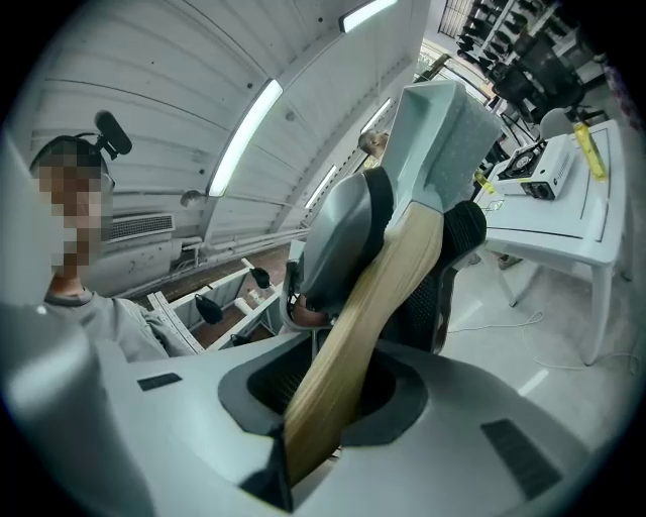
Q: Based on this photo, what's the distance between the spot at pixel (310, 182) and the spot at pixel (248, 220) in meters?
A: Just about 1.5 meters.
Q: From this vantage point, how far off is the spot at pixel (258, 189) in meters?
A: It's about 2.2 meters away.
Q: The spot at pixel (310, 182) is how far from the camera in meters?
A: The spot at pixel (310, 182) sits about 3.1 meters away.
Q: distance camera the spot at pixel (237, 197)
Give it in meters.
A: 2.0 meters from the camera.
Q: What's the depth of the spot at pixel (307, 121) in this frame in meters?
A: About 1.9 meters.
